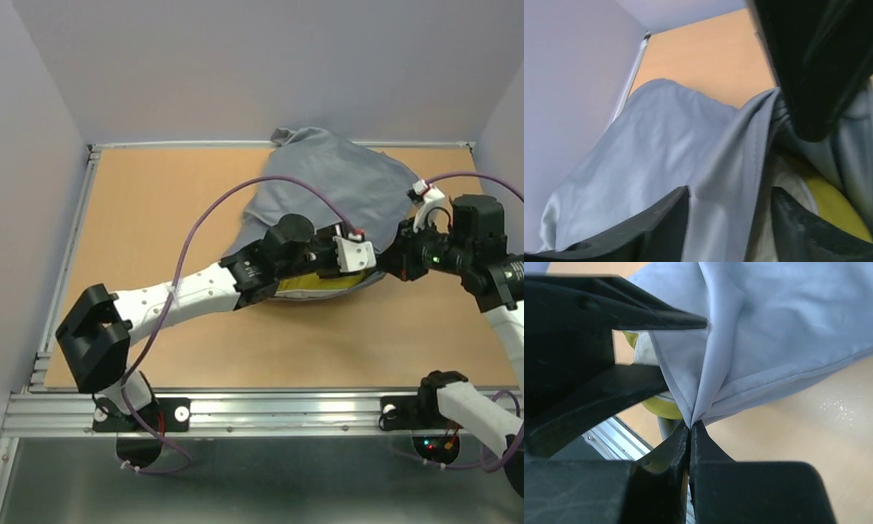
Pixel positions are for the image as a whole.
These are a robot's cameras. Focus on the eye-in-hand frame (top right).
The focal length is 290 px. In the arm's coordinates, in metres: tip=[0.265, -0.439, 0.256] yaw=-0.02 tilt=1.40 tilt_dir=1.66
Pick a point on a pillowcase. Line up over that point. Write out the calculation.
Pillowcase: pixel (651, 157)
Spot straight below the gripper: (836, 254)
Gap right in the image ≈ -0.223 m
Gap up in the image ≈ 0.143 m
Image right, in the arm's axes = (cos(yaw), sin(yaw)) = (cos(-0.02), sin(-0.02)) = (1.000, -0.020)
Image up, in the arm's axes = (-sin(yaw), cos(yaw)) = (0.020, 1.000)
Move = gap right × image right + gap up × image up = -0.223 × (1.000, -0.020) + 0.143 × (0.020, 1.000) = (-0.220, 0.147) m
New position = tip + move = (0.265, -0.439) + (-0.220, 0.147) = (0.045, -0.292) m
Distance to move = √((-0.220)² + 0.147²) = 0.265 m
Lined up to begin with (within 0.02 m)? 0.265 ≥ 0.02, so no
